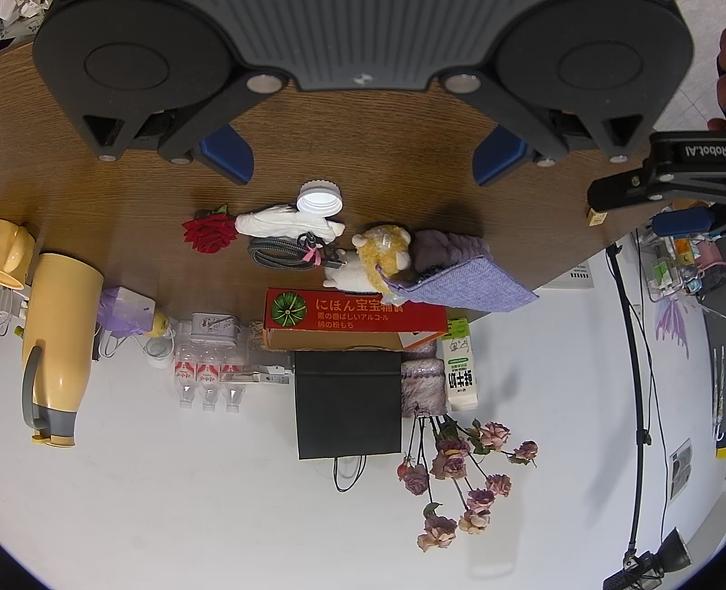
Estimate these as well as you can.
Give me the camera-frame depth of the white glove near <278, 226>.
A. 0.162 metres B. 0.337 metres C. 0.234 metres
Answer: B. 0.337 metres
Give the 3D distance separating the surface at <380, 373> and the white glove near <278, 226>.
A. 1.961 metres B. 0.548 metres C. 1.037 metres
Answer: B. 0.548 metres
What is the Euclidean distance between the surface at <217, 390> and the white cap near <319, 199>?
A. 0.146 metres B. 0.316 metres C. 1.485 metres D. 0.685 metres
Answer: D. 0.685 metres
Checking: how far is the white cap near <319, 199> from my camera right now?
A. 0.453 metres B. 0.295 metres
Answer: B. 0.295 metres
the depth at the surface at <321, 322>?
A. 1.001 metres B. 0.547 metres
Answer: B. 0.547 metres
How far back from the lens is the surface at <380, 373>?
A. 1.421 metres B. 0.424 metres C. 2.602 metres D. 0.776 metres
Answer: D. 0.776 metres
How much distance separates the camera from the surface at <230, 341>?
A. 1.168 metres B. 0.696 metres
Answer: B. 0.696 metres
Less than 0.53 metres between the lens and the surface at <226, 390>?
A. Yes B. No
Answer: B. No
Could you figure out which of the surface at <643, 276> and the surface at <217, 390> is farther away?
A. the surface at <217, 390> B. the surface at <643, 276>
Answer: B. the surface at <643, 276>
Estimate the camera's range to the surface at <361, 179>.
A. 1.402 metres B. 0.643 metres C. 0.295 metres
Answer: C. 0.295 metres
